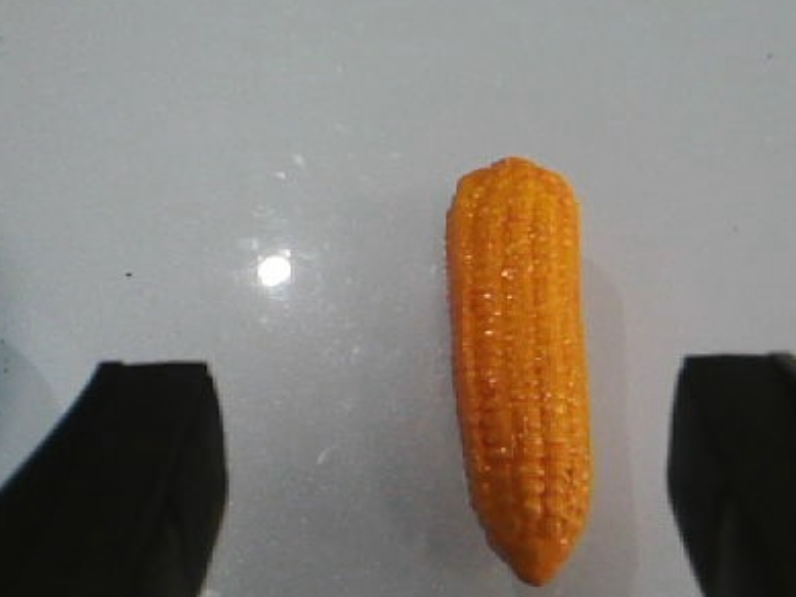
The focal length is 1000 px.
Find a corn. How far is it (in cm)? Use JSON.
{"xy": [514, 217], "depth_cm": 33.5}
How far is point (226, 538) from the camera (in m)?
0.331
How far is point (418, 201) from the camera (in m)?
0.398
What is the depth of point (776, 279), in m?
0.359
